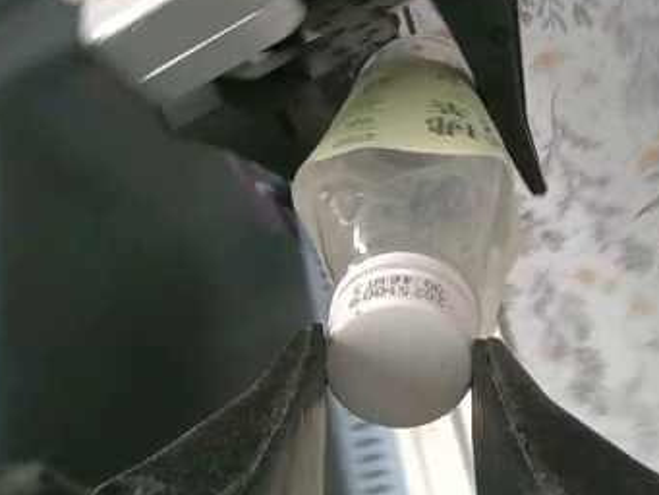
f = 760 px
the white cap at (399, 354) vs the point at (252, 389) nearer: point at (252, 389)
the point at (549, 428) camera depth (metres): 0.092
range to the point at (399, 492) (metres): 0.505
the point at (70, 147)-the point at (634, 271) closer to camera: point at (634, 271)
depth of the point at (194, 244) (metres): 0.655
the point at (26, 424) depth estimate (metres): 0.664
